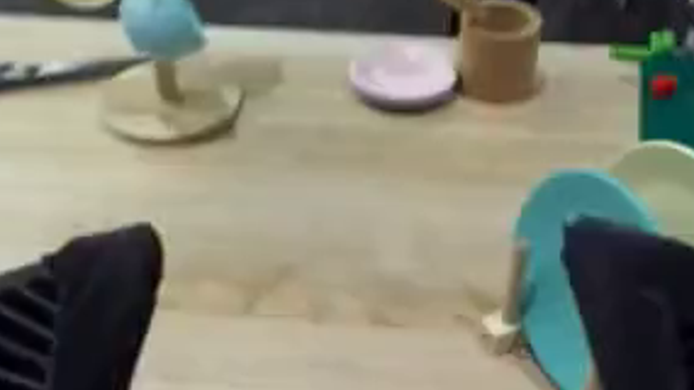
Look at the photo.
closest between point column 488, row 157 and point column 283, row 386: Point column 283, row 386.
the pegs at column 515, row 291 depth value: 0.452 meters.
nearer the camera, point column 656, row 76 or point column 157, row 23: Point column 157, row 23.
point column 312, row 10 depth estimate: 2.571 meters.
